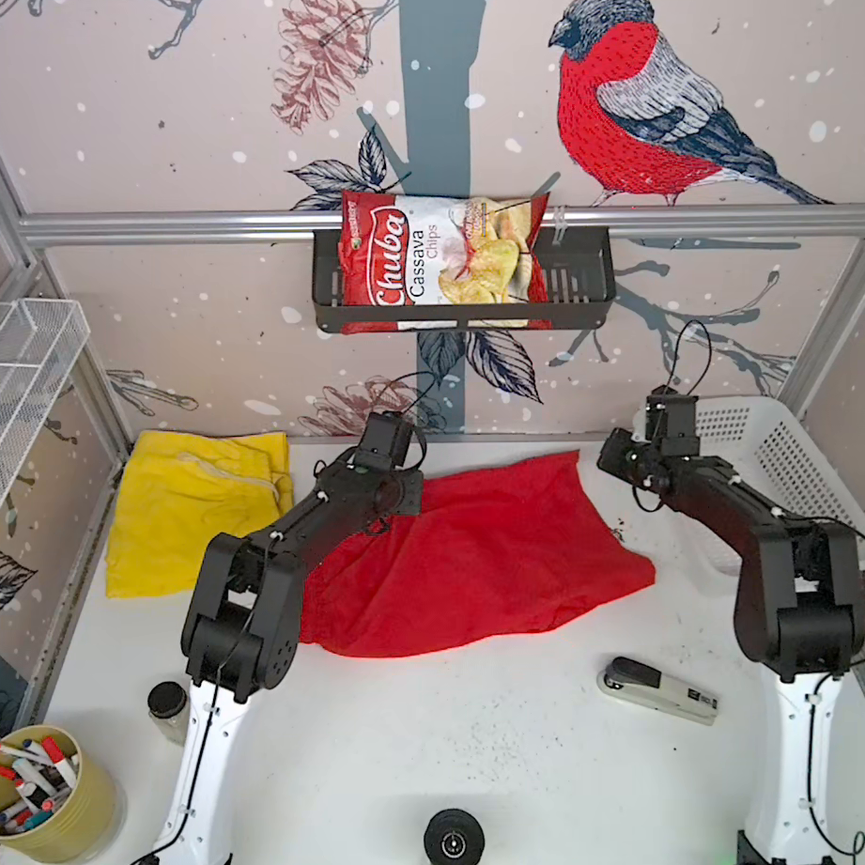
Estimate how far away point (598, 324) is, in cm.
94.3
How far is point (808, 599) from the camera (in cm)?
62.6
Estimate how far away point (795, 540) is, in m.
0.65
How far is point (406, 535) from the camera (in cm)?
102.6
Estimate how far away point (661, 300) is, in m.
1.09
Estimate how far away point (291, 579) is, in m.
0.61
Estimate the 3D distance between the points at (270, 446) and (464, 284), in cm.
47.8
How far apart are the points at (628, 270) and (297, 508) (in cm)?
67.8
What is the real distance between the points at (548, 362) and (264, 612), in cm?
76.8
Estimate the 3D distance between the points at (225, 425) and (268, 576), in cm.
72.7
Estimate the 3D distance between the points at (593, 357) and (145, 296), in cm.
74.6
